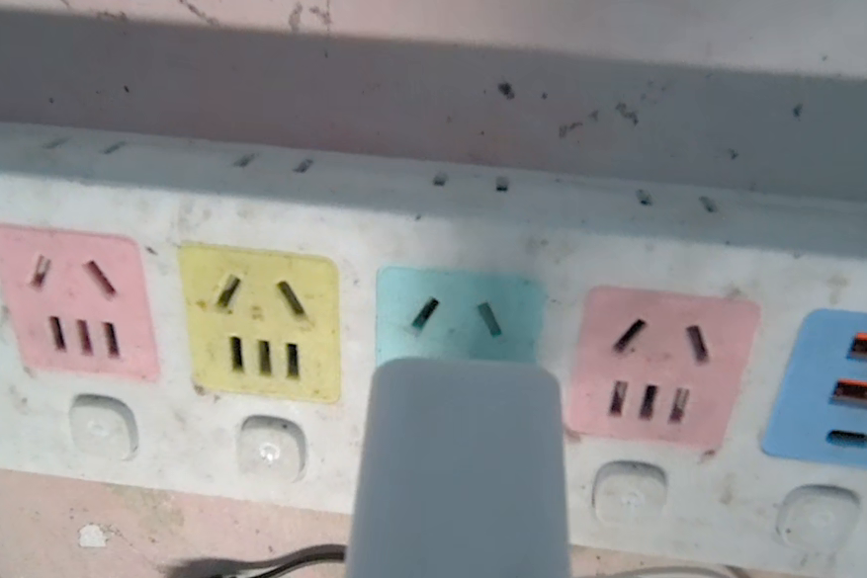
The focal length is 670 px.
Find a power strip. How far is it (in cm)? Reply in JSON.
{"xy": [128, 309], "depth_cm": 14.8}
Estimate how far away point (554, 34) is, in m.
0.142
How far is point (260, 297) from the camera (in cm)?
14.2
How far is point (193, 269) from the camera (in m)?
0.141
